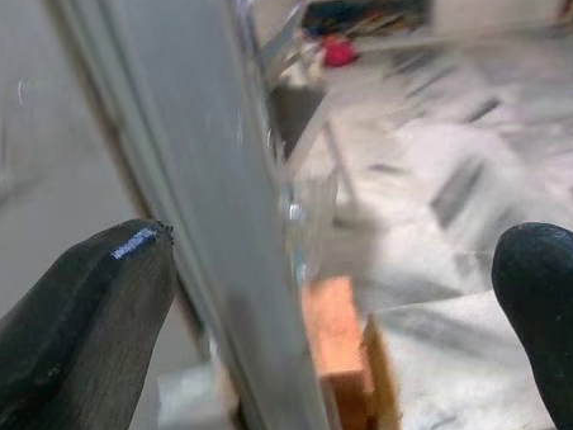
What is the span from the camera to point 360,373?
2.579 feet

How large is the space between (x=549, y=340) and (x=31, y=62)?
127mm

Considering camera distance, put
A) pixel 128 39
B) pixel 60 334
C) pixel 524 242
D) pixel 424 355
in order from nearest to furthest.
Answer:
pixel 60 334 → pixel 524 242 → pixel 128 39 → pixel 424 355

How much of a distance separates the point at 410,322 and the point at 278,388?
907mm

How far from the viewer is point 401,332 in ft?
3.432

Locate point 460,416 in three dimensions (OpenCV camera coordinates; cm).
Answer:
(30.6, 35.4, 88.9)

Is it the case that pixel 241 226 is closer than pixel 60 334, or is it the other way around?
pixel 60 334

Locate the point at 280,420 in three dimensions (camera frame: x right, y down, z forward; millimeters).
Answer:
(-2, 88, 219)

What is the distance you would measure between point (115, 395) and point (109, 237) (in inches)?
0.98

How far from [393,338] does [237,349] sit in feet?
2.973

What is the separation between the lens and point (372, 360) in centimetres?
98.1

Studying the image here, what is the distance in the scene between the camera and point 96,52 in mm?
118

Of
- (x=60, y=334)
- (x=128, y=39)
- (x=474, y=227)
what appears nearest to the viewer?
(x=60, y=334)

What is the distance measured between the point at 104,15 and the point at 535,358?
0.363 feet

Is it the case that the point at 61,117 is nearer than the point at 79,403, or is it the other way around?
the point at 79,403

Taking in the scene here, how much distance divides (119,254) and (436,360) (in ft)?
3.261

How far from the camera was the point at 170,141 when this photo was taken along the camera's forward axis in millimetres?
132

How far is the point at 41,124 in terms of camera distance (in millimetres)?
135

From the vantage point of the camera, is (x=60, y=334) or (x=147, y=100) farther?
(x=147, y=100)

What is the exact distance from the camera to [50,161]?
141mm

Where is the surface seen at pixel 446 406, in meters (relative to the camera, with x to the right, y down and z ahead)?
(0.287, 0.343, 0.907)

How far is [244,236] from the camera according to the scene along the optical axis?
0.524 feet

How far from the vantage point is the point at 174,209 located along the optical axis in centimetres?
14.2
